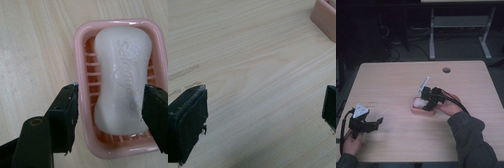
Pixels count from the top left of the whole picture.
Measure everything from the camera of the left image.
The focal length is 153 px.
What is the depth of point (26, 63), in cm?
15.9
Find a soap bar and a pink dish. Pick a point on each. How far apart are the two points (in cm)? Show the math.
Soap bar: pixel (122, 81), depth ≈ 12.0 cm
Pink dish: pixel (82, 52), depth ≈ 13.3 cm
Gap in the image plane ≈ 4.1 cm
Depth gap = 13.3 - 12.0 = 1.3 cm
Distance = sqrt(gap in the image plane^2 + depth gap^2) = sqrt(4.1^2 + 1.3^2) = 4.3 cm
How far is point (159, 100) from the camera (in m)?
0.080
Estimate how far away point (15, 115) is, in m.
0.153
